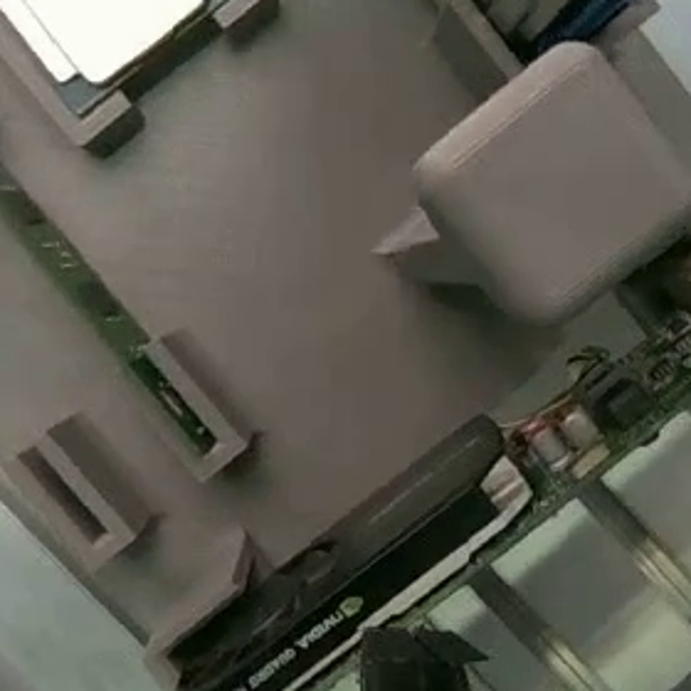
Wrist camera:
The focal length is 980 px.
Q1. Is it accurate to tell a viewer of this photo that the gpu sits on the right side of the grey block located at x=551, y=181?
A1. no

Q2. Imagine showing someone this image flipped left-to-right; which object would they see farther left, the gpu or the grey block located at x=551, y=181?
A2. the grey block

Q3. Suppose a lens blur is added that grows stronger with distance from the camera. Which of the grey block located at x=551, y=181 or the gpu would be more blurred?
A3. the gpu

